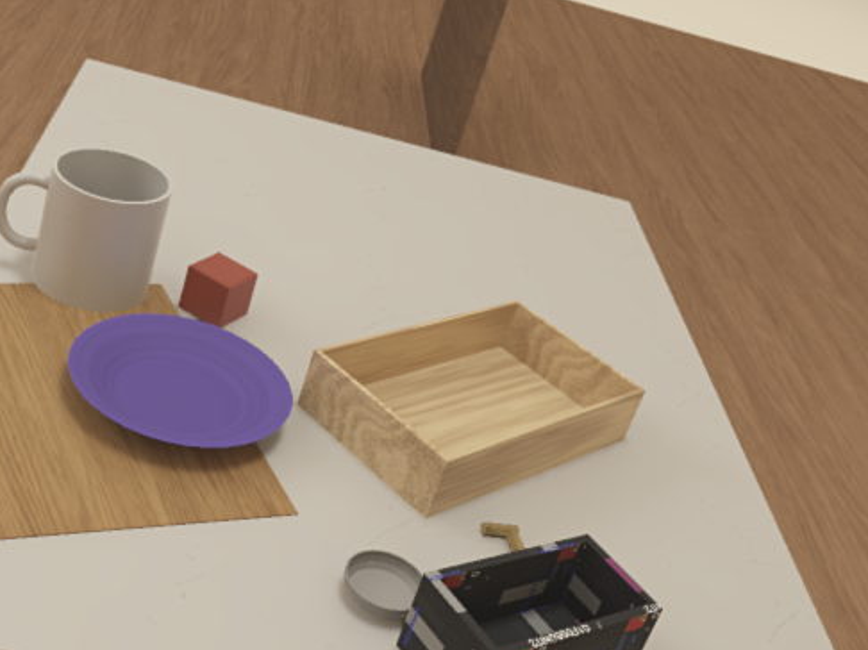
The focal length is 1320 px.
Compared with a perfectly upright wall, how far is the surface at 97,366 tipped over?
64 deg
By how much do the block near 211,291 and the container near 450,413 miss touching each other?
9.9 centimetres
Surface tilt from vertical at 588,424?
0 deg
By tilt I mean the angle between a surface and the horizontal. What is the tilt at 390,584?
1 deg
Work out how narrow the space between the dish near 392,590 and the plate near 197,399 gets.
10.7 centimetres
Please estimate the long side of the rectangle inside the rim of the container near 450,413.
22.6 centimetres
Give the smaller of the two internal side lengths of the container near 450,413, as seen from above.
12.8 centimetres
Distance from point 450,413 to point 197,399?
20.1 centimetres
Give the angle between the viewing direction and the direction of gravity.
63 deg
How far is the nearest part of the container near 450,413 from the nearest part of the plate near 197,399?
1.3 centimetres
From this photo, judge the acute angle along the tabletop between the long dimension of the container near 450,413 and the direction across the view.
46 deg
